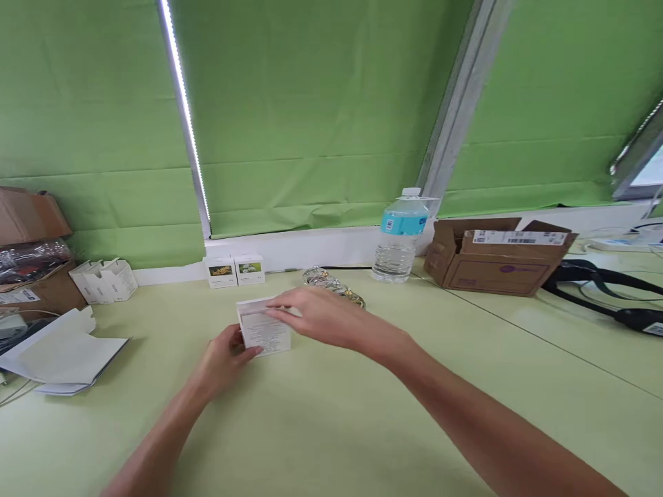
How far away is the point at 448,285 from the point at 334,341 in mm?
516

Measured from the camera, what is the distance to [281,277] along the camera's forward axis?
0.661m

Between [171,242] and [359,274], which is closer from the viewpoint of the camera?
[171,242]

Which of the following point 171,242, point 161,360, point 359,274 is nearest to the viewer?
point 161,360

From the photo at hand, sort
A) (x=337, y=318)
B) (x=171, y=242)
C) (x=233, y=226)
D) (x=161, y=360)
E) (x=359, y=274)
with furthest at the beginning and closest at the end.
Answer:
(x=359, y=274) > (x=233, y=226) > (x=171, y=242) > (x=161, y=360) > (x=337, y=318)

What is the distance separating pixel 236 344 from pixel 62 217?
60.7 centimetres

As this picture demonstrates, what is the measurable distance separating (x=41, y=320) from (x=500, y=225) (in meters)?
1.101

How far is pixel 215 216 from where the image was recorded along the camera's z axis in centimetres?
59.7

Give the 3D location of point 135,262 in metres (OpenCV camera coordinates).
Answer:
(-0.526, 0.054, 0.461)

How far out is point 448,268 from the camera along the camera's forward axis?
65.8 cm

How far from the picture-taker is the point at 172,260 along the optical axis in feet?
1.627

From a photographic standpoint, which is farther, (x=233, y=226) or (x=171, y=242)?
(x=233, y=226)

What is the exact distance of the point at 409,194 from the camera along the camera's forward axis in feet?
1.882

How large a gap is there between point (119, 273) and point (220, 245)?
0.282 meters

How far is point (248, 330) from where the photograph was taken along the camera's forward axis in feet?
1.068

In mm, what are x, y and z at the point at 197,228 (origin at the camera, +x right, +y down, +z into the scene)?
(-346, -72, 503)

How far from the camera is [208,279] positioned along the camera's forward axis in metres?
0.538

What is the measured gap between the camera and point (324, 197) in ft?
2.418

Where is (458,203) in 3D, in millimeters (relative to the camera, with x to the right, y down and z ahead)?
(388, -197, 910)

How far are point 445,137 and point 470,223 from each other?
0.329 m

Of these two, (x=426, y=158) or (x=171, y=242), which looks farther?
(x=426, y=158)

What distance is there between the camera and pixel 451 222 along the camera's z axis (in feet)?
2.096

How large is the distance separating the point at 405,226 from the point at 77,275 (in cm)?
81.7
